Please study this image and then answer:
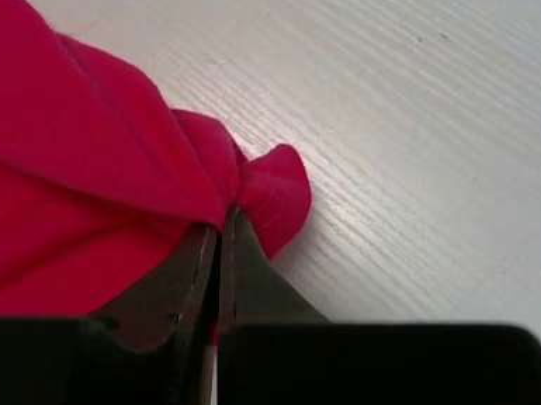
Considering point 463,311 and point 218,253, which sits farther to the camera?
point 463,311

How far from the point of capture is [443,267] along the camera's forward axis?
21.0 centimetres

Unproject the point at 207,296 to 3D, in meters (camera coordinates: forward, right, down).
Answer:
(0.094, -0.011, 0.016)

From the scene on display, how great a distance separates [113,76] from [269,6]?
0.07m

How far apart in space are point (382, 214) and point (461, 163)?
36mm

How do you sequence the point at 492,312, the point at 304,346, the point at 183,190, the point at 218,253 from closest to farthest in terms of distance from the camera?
the point at 304,346, the point at 218,253, the point at 183,190, the point at 492,312

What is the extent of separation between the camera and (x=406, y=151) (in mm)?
217

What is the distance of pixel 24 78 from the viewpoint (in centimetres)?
21.4

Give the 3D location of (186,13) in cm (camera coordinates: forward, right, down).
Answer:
(23.5, -3.7, -8.3)

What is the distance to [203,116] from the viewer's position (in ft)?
0.70

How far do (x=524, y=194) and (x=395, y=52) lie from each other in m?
0.07

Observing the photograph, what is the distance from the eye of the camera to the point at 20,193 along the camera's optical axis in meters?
0.22

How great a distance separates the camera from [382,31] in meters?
0.23

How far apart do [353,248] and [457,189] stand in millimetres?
46

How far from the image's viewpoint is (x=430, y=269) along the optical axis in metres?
0.21

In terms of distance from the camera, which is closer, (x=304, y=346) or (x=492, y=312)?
(x=304, y=346)

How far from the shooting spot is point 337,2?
229 mm

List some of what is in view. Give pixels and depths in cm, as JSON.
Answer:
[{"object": "t-shirt", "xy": [262, 186], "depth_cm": 17.4}]
